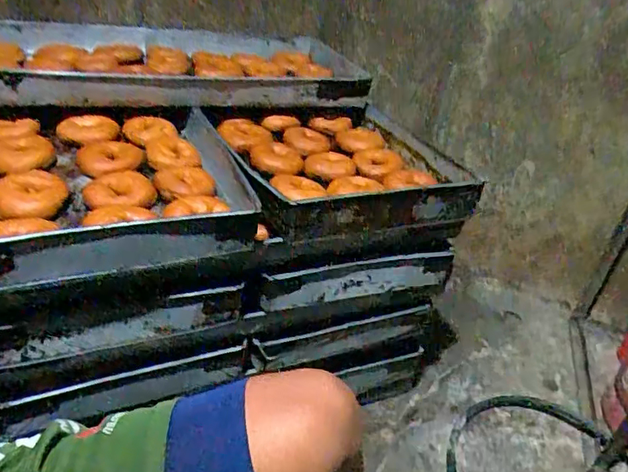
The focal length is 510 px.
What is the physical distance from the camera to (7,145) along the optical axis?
2.554 feet

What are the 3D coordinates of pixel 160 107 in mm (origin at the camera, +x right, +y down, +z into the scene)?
(-283, -236, 933)

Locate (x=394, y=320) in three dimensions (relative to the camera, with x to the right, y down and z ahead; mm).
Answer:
(145, 153, 924)

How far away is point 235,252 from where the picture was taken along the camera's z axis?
66.8cm

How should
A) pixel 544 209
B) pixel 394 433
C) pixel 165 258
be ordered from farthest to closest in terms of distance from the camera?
pixel 544 209
pixel 394 433
pixel 165 258

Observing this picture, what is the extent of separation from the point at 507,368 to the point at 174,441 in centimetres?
101.5

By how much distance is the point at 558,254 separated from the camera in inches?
57.69

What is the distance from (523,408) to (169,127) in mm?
948

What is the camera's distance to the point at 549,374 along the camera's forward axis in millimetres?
1265

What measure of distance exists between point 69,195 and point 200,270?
23.1cm

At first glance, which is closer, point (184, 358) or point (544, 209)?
point (184, 358)

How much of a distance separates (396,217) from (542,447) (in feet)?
2.043

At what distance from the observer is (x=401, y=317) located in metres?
0.928

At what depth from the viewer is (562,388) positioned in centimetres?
123.4

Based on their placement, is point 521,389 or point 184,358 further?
point 521,389

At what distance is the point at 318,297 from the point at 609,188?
3.031 feet

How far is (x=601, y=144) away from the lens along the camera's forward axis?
1234 mm

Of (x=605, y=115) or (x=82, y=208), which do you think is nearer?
(x=82, y=208)

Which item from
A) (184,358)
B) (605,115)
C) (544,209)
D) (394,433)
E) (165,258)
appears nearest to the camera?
(165,258)

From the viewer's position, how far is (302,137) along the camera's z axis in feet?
3.338

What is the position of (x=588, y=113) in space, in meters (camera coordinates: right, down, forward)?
(0.621, -0.278, 1.166)

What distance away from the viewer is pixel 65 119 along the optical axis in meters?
0.859

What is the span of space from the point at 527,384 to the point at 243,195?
872 mm
